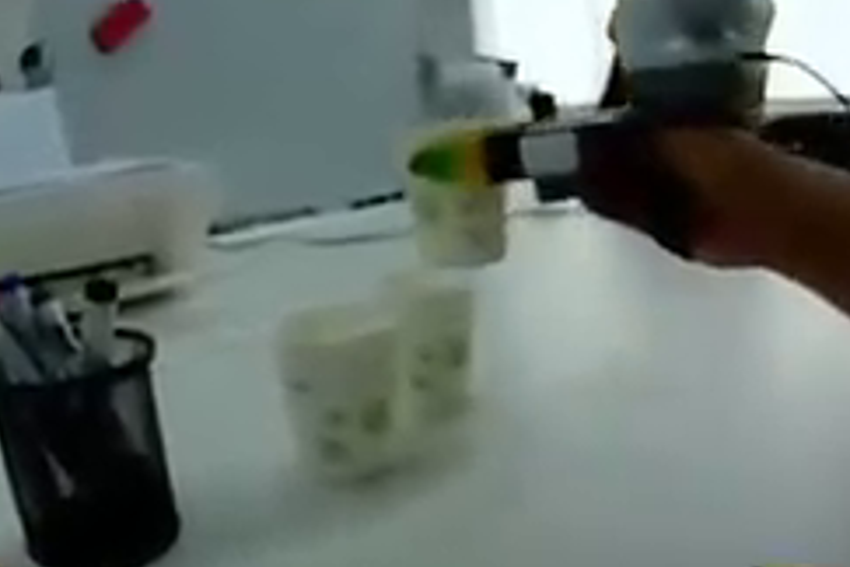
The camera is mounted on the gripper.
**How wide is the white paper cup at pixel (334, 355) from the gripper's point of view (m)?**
Around 0.058 metres across.

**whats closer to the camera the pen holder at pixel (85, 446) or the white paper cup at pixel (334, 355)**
It looks like the pen holder is nearer.

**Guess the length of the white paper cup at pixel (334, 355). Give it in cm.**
I'd say 9.6 centimetres.

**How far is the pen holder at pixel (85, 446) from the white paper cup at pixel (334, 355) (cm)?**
About 13.0 centimetres apart.

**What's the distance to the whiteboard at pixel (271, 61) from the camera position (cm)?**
I'd say 140.7 centimetres.

